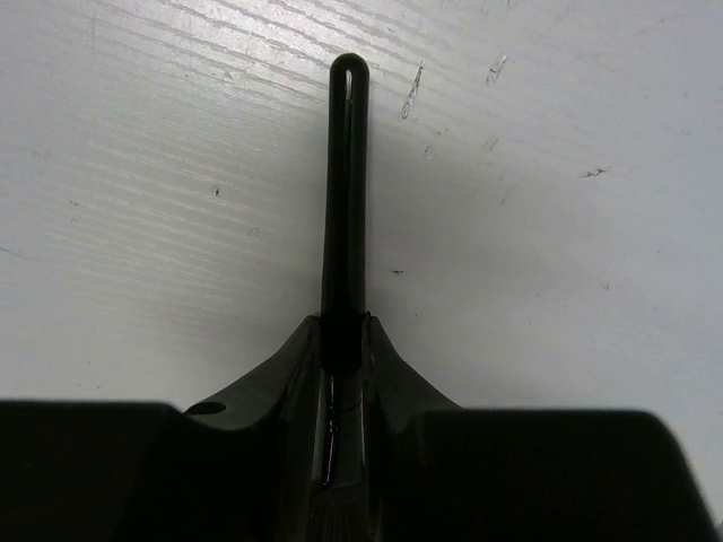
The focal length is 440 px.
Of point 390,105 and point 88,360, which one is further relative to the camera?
point 88,360

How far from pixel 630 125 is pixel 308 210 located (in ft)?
0.338

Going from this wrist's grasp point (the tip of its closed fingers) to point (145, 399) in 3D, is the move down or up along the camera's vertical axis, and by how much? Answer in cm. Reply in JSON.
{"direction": "down", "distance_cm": 2.6}

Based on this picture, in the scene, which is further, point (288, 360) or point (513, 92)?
point (513, 92)

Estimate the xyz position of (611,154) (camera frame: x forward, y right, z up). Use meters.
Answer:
(0.138, 0.079, 0.039)

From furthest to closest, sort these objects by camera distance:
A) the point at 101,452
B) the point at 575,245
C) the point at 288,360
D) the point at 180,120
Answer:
the point at 575,245
the point at 180,120
the point at 288,360
the point at 101,452

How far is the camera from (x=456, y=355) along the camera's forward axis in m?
0.158

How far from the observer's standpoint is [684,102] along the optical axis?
0.440 feet

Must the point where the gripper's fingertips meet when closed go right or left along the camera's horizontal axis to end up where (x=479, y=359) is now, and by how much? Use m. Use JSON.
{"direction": "right", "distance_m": 0.049}

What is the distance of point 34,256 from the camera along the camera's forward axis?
13.6 centimetres

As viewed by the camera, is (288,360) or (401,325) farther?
(401,325)

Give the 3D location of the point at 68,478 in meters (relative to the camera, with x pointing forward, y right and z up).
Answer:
(0.030, -0.020, -0.014)

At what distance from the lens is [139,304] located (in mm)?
144

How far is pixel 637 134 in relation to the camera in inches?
5.37

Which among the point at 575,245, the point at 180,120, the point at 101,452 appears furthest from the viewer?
the point at 575,245

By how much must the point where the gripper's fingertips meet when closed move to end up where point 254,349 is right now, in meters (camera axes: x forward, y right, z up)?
(0.003, -0.030, -0.008)

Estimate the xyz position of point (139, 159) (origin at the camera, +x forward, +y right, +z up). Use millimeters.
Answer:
(129, -65, 35)

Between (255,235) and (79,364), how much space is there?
3.03 inches

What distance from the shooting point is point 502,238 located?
145 mm

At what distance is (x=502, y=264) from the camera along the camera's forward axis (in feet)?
0.485

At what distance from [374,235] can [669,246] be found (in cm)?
10.1

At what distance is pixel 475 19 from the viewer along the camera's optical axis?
0.403 feet

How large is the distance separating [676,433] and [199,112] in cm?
21.2

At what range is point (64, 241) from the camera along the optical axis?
5.33 inches

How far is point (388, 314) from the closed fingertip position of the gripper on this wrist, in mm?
16

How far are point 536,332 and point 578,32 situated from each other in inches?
3.76

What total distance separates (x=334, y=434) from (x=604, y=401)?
0.351ft
